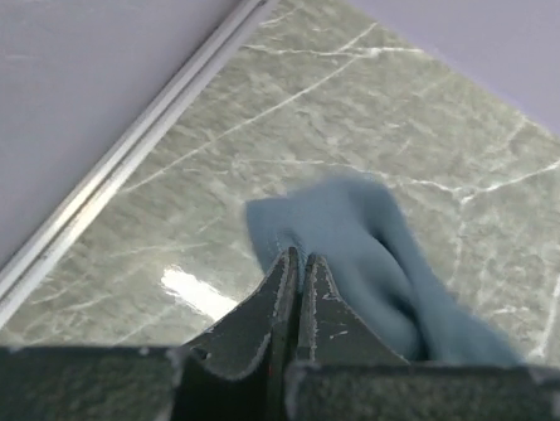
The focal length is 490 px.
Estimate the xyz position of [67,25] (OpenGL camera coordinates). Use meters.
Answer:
(-0.164, 0.143, -0.395)

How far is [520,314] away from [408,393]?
561 millimetres

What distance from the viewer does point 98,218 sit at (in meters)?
0.51

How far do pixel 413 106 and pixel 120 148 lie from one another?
341 millimetres

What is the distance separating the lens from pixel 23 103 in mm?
404

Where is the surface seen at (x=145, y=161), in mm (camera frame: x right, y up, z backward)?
(-140, 51, -530)

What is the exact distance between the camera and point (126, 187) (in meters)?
0.52

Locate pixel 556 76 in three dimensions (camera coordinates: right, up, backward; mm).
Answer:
(320, 155, -539)

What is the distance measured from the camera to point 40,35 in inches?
14.85

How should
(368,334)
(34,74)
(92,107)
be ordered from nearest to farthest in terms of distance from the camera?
(368,334) < (34,74) < (92,107)

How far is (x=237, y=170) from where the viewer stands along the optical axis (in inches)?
21.16

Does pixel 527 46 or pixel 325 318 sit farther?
pixel 527 46

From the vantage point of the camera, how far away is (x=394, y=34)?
0.62 m

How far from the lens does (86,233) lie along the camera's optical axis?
500 mm

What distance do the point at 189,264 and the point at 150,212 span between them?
0.07 metres

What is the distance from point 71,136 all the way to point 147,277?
0.15m

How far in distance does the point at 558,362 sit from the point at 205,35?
555 mm

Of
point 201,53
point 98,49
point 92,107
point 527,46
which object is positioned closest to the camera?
point 98,49

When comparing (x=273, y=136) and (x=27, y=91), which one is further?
(x=273, y=136)

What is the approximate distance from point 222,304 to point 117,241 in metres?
0.12

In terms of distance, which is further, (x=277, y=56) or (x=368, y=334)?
(x=277, y=56)

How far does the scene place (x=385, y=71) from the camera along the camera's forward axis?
23.65 inches

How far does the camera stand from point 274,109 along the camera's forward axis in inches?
22.30
